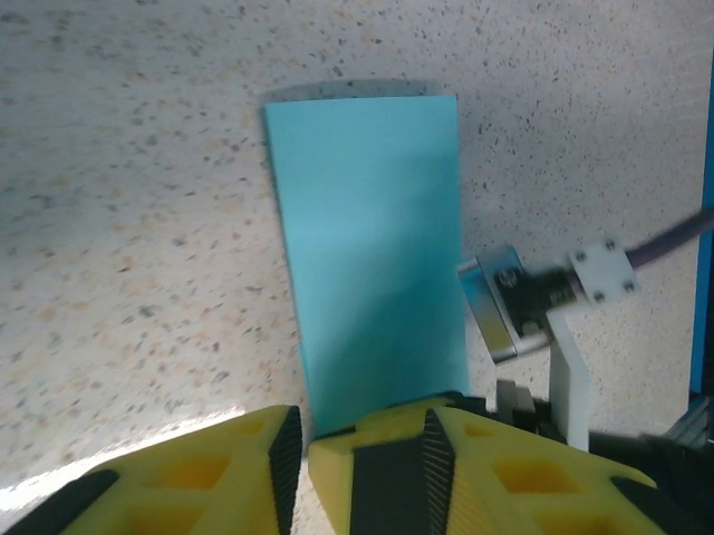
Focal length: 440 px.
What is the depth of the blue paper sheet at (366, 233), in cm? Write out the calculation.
Actual size ~ 14.7 cm
Endpoints: (360, 99), (376, 409)
Size in pixels = sqrt((376 - 360)**2 + (409 - 99)**2) = 310 px
Distance = focal length * actual size / size in pixels = 440 * 14.7 / 310 = 20.9 cm
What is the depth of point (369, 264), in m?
0.21
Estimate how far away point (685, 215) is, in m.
0.46
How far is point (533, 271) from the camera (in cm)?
15.0
